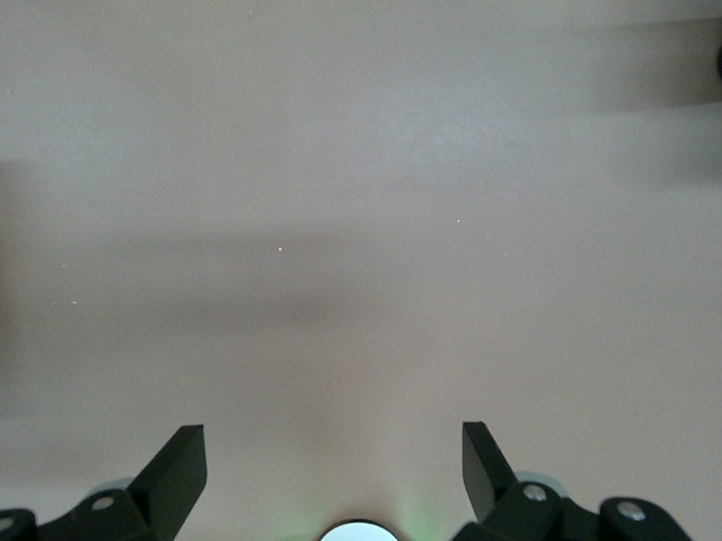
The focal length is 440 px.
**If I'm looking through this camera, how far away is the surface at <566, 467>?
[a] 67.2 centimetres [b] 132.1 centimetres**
[a]

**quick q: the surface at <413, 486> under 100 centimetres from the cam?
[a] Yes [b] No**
[a]

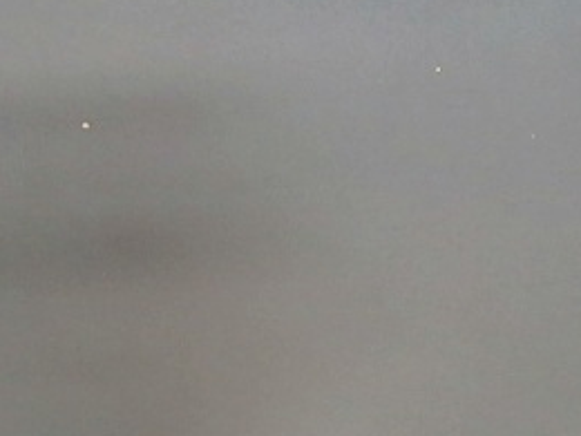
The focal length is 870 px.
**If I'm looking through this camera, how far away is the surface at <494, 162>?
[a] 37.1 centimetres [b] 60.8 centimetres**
[b]

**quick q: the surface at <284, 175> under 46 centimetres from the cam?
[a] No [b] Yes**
[a]

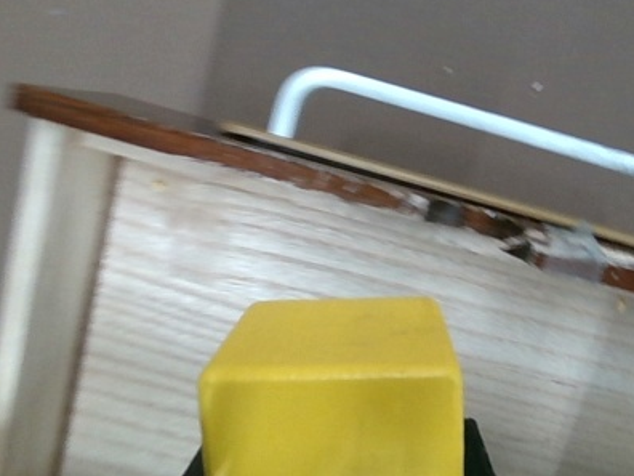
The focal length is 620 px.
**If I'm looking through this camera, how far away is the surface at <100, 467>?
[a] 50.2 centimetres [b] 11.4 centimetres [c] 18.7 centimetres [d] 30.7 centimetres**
[d]

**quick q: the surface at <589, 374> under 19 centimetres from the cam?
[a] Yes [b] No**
[b]

